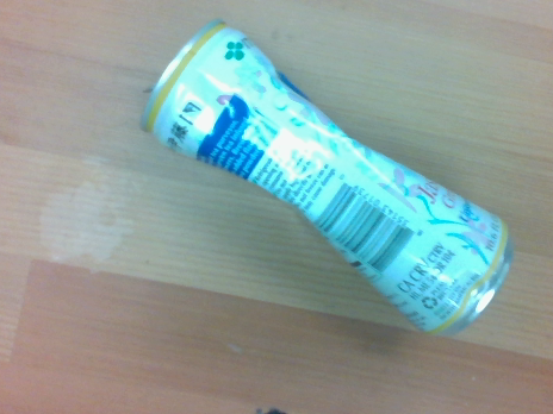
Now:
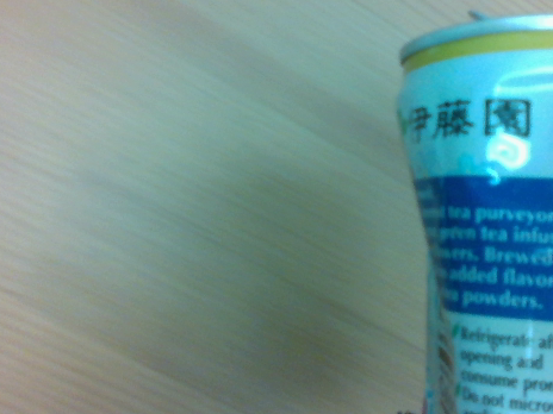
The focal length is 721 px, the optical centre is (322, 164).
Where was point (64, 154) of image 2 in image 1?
out of view
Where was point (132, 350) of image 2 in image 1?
[7, 134]
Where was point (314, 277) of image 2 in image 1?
[115, 54]
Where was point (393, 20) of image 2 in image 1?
out of view
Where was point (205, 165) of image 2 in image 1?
[12, 1]
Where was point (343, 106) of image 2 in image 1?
out of view
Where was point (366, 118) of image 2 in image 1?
out of view
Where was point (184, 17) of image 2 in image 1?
out of view
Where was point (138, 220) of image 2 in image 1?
out of view
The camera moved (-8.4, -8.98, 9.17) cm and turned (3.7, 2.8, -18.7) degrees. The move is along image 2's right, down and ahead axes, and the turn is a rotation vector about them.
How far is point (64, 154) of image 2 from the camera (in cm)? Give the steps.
Match in image 1: out of view, so can't triangulate
Depth by eye ≈ 20.4 cm
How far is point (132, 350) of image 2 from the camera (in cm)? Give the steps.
Match in image 1: (7, 134)
Lens distortion: small
With the camera's turn undone = (7, 134) rotated by (-3.7, -2.8, 18.7) degrees = (-14, 73)
Parallax in y = 73 − 350 = -277 px
Pixels from centre = 73 − 164 = -91 px
Depth = (focal length × move down − pixels from centre × move ahead) ÷ parallax = (721 × (-8.98) − (-91) × 9.17) ÷ (-277) = (-6474.58 − (-834.47)) ÷ (-277) = -5640.11 ÷ (-277) = 20.4 cm
